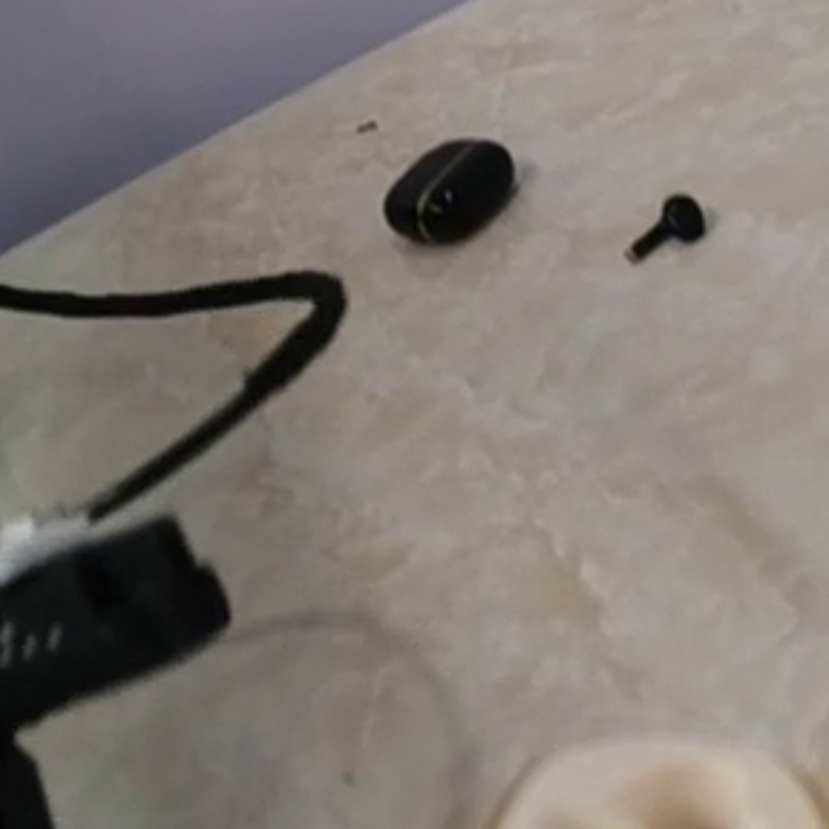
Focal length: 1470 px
- Can I get the width of the case? In metres, please.
- Approximately 0.054 m.
- Straight-line distance, the earbud at (666, 225) to the case at (447, 188)? In metres, please.
- I'd say 0.099 m.
